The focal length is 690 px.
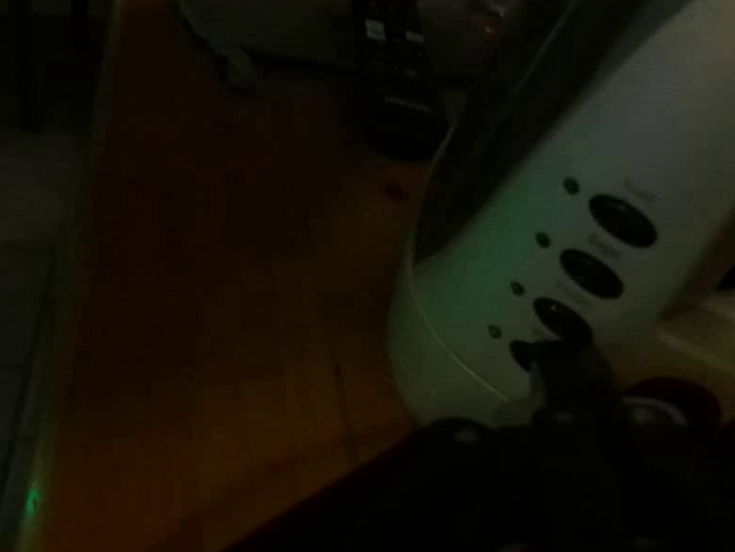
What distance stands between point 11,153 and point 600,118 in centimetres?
160.4

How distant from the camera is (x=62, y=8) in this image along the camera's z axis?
2.05 metres

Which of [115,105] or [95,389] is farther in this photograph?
[115,105]

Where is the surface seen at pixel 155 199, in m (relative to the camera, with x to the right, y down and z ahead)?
(-0.080, -0.029, 0.275)

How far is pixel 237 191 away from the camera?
0.956 feet

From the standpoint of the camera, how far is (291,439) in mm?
208

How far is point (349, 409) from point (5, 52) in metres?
1.91

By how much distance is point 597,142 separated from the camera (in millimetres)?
149

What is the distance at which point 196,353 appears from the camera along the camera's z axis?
0.22m

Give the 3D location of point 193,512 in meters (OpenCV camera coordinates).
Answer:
(-0.045, 0.062, 0.184)

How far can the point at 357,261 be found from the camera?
0.906 feet

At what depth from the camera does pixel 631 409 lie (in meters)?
0.13

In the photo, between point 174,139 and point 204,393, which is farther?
point 174,139

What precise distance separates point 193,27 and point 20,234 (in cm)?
112.5

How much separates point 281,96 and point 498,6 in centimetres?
27.6

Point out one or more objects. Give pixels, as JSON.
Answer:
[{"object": "lowest black oval button", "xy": [522, 353]}]

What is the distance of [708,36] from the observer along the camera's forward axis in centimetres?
13.3

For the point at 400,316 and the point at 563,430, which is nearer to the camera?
the point at 563,430
